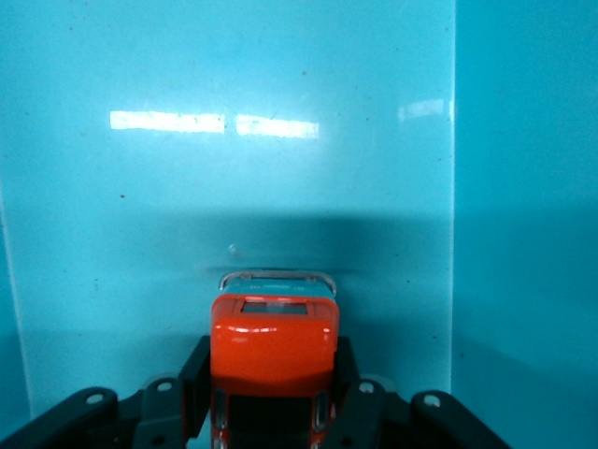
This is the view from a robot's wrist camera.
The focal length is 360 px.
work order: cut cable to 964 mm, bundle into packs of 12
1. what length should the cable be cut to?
the cable should be cut to 964 mm.
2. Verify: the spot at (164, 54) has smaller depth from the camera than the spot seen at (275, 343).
Nope.
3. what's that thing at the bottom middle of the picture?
it looks like a red-orange toy vehicle.
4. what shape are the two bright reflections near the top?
they're long, thin rectangles.
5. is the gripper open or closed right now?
closed around something
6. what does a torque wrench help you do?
it helps you tighten a bolt or nut to a set torque.
